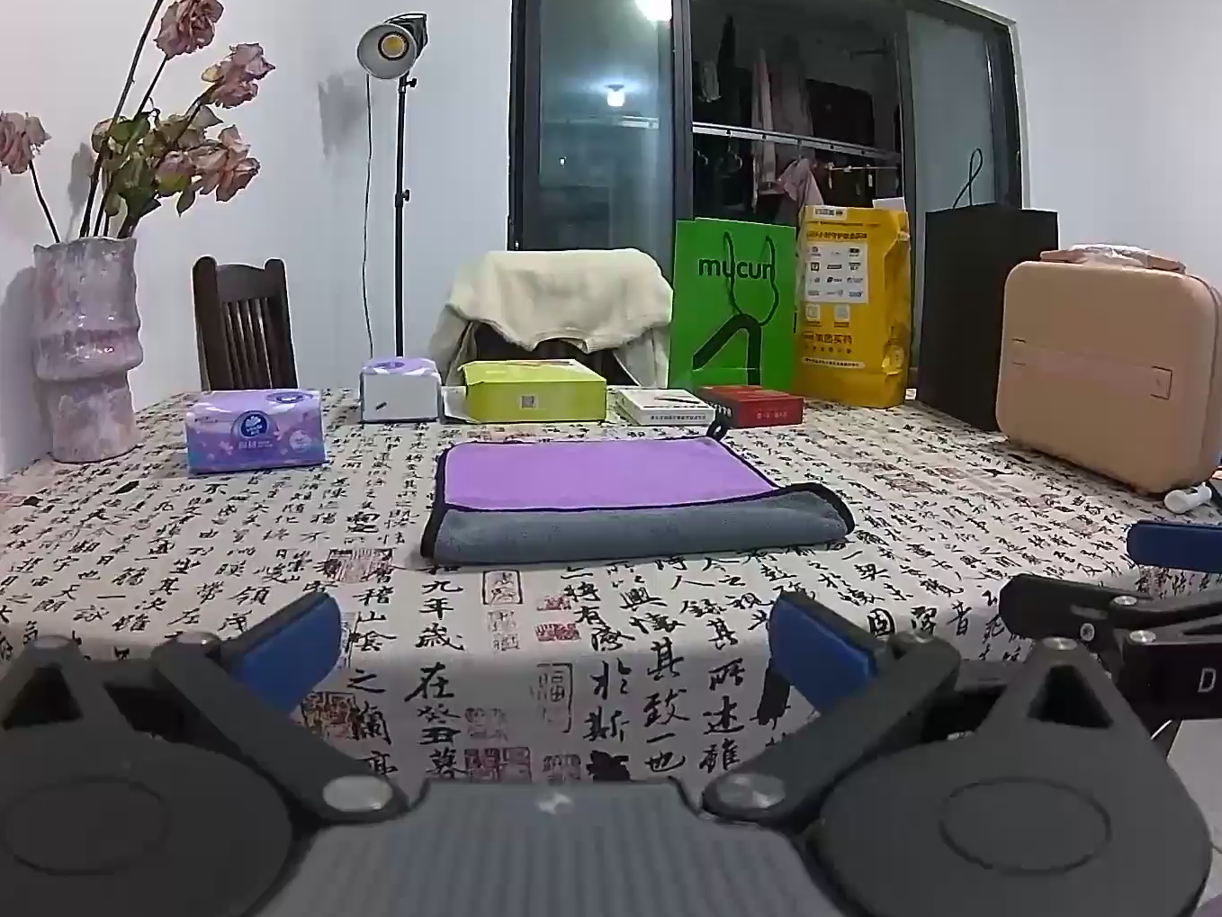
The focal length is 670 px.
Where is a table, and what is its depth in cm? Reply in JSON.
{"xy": [112, 553], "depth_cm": 38.9}
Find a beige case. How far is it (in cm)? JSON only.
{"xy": [1110, 373], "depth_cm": 53.4}
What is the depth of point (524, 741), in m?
0.32
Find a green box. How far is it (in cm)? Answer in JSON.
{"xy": [534, 391], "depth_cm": 80.9}
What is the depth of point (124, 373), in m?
0.64
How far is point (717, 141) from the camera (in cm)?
305.4
